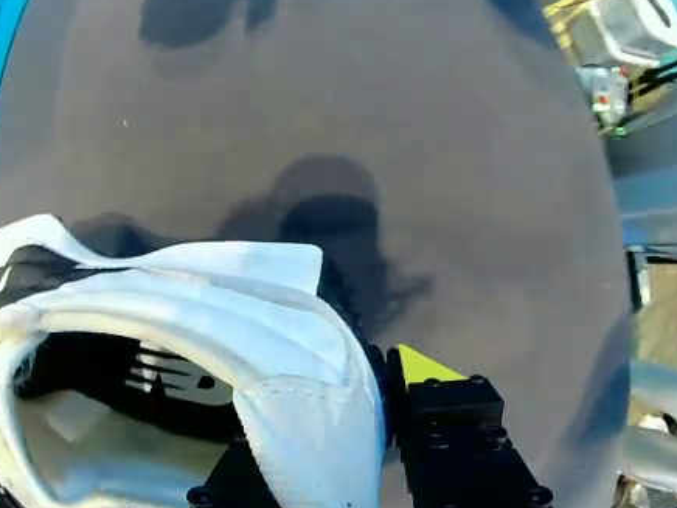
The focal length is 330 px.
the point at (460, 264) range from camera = 22.0 cm
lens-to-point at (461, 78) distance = 21.4 cm
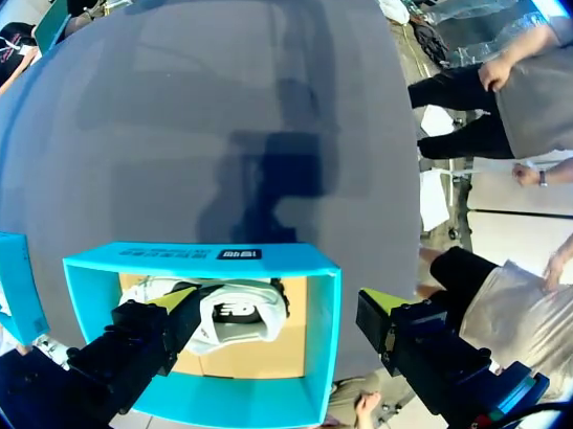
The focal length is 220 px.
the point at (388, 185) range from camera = 37.7 cm
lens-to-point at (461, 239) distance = 131.3 cm
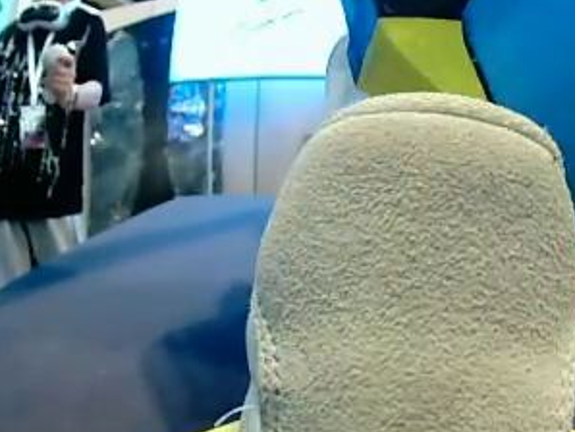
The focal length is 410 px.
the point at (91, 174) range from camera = 235.5 cm
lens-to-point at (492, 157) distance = 5.9 cm
